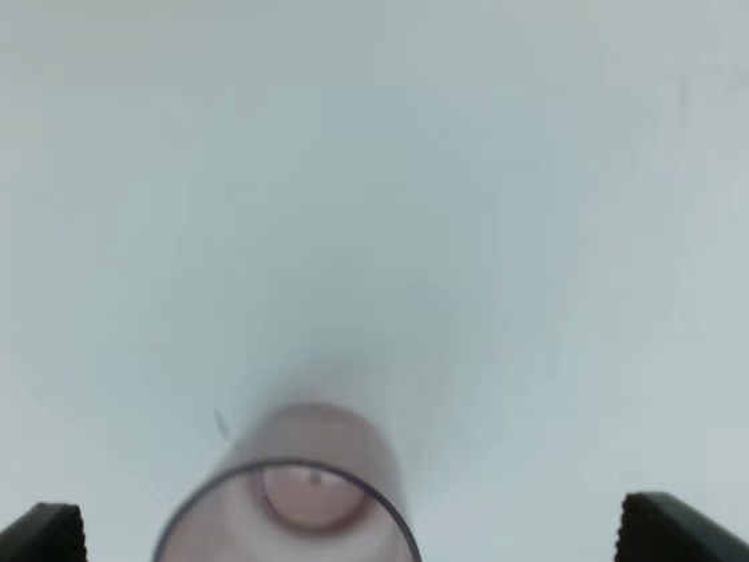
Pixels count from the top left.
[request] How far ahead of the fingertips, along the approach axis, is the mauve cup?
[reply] around 13.5 centimeters
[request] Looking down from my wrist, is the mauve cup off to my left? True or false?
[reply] true
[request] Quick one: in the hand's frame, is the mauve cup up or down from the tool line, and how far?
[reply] down 11.2 centimeters
